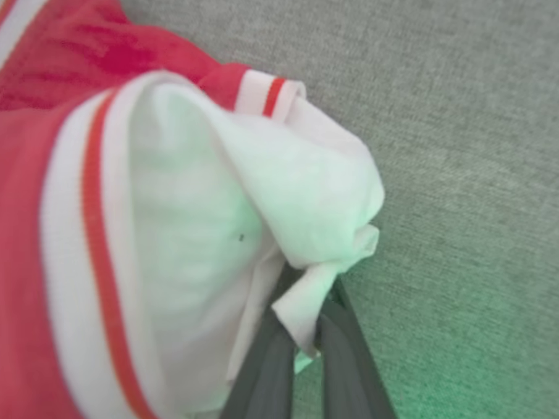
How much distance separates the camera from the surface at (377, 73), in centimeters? Approx. 9.2 cm.
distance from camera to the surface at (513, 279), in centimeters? Approx. 8.6 cm.
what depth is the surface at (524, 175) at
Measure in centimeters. Approx. 8.5 cm.
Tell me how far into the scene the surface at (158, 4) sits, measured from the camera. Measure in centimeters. Approx. 10.4 cm.
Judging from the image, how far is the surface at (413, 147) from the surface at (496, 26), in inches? Approx. 1.8 in.
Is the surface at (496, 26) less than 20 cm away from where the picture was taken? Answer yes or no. Yes.
